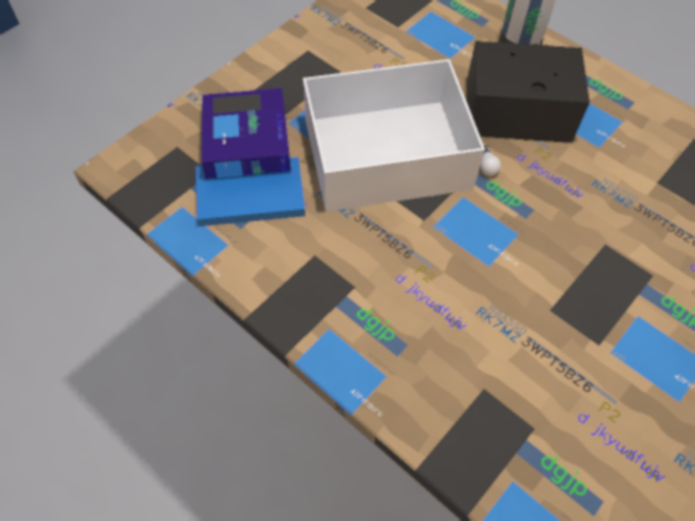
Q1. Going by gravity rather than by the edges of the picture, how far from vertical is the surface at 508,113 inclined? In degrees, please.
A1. 0

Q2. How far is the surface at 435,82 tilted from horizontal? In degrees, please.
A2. 90

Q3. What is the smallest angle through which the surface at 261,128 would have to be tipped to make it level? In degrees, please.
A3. 8

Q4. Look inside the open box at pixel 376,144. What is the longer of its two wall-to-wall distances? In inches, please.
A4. 6.4

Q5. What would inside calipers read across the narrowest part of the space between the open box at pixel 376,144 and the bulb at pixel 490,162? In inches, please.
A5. 0.5

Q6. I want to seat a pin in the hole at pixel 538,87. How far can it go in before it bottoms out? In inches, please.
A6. 0.2

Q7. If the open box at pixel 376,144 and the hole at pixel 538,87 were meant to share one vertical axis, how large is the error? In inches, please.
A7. 6.6

